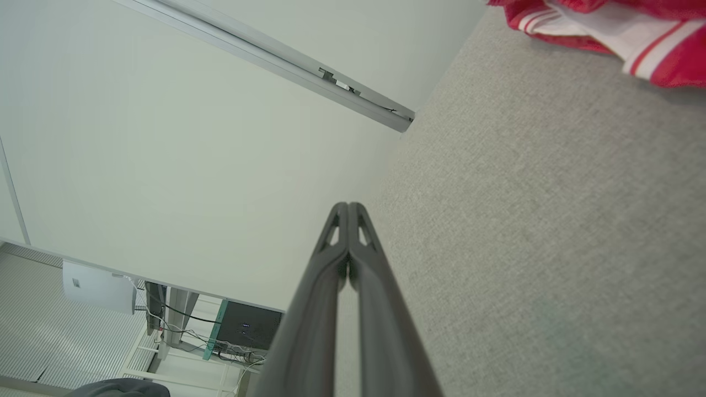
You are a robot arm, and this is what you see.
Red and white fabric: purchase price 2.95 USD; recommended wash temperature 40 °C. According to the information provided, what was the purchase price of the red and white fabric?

2.95 USD

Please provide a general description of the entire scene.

A grey gripper extends over a plain, light grey surface, with red and white fabric at the upper right. A large white panel stands beside the surface, and the view appears tilted. In the background at the lower left, there are monitors, cables and window blinds.

Tell me if point (47, 164) is farther away than the point at pixel (601, 27). Format: JSON

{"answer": true}

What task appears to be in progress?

The gripper appears to be preparing to handle the fabric lying on the surface.

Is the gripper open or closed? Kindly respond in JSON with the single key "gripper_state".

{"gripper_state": "closed"}

